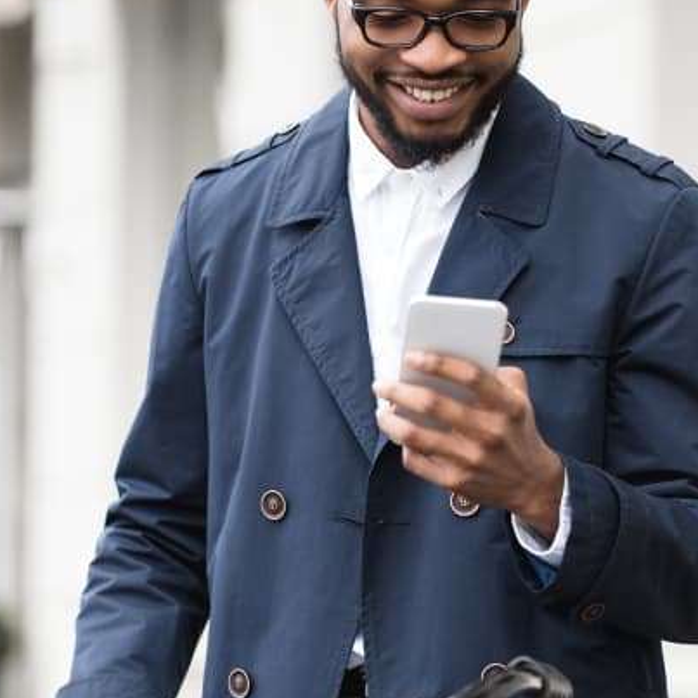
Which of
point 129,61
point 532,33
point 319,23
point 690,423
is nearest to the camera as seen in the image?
point 690,423

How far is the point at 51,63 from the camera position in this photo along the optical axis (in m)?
13.1

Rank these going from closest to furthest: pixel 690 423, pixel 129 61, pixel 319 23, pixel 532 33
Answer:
pixel 690 423, pixel 532 33, pixel 319 23, pixel 129 61

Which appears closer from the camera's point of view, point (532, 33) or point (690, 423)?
point (690, 423)

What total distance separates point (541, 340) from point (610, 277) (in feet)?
0.25

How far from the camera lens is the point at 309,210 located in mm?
2427

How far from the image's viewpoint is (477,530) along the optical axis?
228 centimetres

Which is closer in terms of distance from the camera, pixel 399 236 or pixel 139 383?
pixel 399 236

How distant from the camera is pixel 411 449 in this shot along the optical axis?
1.99m

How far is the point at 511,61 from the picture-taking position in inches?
87.2

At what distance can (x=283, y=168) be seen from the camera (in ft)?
8.20

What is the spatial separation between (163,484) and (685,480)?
51 cm

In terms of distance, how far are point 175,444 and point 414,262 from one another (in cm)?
29

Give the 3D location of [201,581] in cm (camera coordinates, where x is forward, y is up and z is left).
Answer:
(254, -21, 13)

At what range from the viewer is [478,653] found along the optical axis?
225 centimetres

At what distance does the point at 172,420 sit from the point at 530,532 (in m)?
0.48

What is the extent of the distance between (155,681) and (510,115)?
1.88ft

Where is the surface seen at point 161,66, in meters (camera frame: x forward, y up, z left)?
(12.38, 1.24, 0.82)

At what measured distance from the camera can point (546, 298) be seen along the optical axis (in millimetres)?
2299

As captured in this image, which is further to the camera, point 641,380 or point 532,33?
point 532,33

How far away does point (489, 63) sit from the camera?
86.2 inches

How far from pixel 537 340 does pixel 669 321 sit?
0.11 meters

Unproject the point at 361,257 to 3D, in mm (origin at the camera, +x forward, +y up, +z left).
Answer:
(2428, 80, -11)
